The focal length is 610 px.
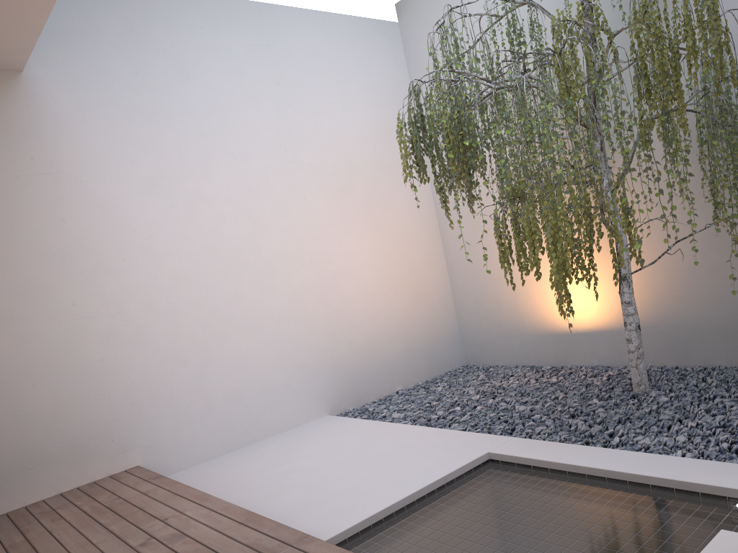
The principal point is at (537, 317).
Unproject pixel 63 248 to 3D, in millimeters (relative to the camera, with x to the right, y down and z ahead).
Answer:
(-2869, -413, 3644)

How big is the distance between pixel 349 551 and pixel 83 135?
334cm

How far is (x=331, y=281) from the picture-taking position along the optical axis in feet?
16.1

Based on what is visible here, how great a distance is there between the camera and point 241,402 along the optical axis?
4.36m

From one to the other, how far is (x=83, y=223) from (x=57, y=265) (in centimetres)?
29

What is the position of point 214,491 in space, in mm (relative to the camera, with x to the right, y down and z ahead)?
(-1862, 1007, 3504)

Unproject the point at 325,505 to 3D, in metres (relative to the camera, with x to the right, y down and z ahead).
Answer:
(-1.03, 0.92, 2.95)

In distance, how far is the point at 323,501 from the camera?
3.01 meters

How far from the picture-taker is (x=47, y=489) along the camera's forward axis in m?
3.55

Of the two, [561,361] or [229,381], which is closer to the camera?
[229,381]

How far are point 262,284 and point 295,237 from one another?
1.47 ft

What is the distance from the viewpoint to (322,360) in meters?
4.83

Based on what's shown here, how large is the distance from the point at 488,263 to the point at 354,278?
1148 millimetres

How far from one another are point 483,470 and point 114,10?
3784 mm

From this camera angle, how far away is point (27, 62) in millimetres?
3552

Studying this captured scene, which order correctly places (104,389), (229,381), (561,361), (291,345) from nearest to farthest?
(104,389) → (229,381) → (291,345) → (561,361)

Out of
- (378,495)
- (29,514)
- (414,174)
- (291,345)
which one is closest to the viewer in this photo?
(378,495)

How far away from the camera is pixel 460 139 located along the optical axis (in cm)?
312

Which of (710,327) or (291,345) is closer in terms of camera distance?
(710,327)

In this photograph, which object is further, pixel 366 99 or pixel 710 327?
pixel 366 99

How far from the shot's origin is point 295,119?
4.73m

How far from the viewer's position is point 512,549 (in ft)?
7.50

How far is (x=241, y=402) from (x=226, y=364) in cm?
30
